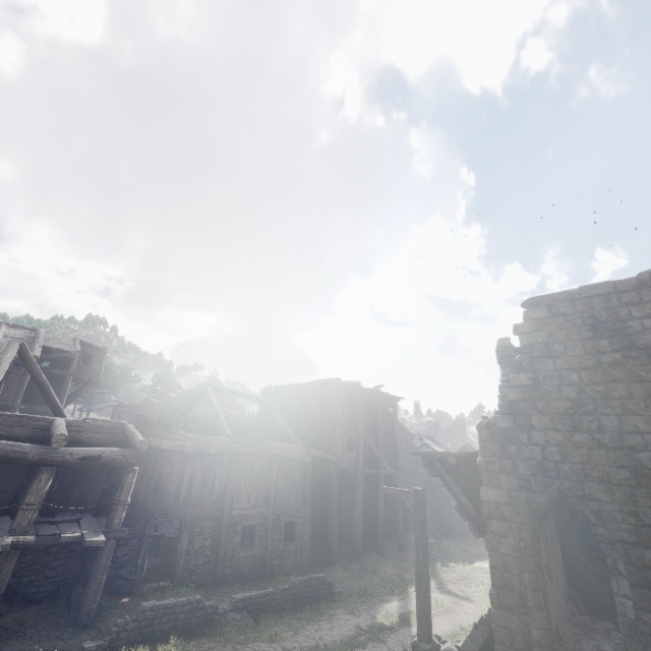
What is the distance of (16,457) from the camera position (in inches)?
360

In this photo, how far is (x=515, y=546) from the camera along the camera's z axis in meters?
8.91

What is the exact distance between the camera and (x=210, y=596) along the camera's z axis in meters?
12.4

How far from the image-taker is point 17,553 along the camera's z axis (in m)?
8.77

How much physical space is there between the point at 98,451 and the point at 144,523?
13.9ft

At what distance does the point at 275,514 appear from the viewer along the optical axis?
16391 millimetres

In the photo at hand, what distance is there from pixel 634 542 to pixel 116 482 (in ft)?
51.7

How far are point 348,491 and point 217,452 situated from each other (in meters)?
12.3

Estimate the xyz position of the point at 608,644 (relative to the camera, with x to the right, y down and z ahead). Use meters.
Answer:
(8.16, 9.18, 9.38)

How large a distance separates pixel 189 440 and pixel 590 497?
46.8ft

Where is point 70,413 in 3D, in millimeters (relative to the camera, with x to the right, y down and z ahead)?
(-41465, 14318, 52969)

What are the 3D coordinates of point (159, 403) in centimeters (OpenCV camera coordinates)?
(-1692, 792, 3312)

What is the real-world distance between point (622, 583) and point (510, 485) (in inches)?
108

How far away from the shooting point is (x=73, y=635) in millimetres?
8812

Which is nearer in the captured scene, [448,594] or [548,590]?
[548,590]

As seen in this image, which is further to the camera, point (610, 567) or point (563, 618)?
point (563, 618)

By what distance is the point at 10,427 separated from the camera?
10.8 metres

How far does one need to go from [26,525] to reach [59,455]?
1.82 meters

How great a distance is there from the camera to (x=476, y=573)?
19.2m

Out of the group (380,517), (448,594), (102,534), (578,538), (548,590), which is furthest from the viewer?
(380,517)

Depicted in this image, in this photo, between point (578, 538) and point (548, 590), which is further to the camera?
point (578, 538)

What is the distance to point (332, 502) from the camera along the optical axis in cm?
1895

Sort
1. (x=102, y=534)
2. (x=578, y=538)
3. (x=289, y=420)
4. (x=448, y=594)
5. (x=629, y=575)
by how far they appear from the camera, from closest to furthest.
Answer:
(x=629, y=575), (x=102, y=534), (x=578, y=538), (x=448, y=594), (x=289, y=420)
